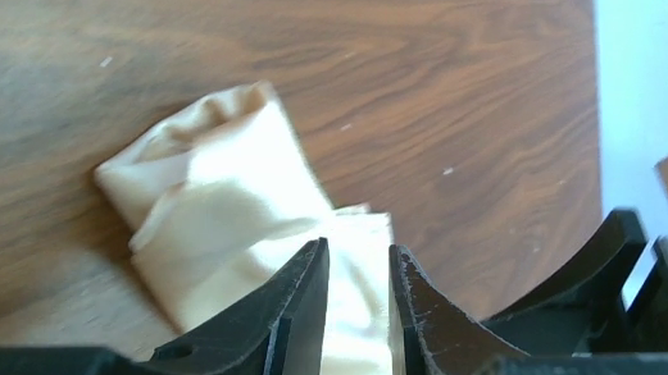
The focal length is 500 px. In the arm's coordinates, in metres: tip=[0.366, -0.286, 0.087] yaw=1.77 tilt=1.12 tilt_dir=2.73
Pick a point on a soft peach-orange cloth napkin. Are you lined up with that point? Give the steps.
Soft peach-orange cloth napkin: at (218, 196)
Where the gripper would land if it went straight down: (258, 238)
Gap right in the image ≈ -0.016 m
Gap up in the image ≈ 0.016 m
Image right, in the arm's axes = (cos(yaw), sin(yaw)) = (cos(1.77), sin(1.77)) = (-0.198, 0.980)
Image up, in the arm's axes = (-sin(yaw), cos(yaw)) = (-0.980, -0.198)
Move = gap right · image right + gap up · image up = -0.016 · (-0.198, 0.980) + 0.016 · (-0.980, -0.198) = (-0.013, -0.019) m
Goal = tip + move = (0.366, -0.286) + (-0.013, -0.019) = (0.353, -0.305) m
Length of the move = √((-0.013)² + (-0.019)²) = 0.023 m
Lined up (within 0.02 m)? 0.023 ≥ 0.02, so no
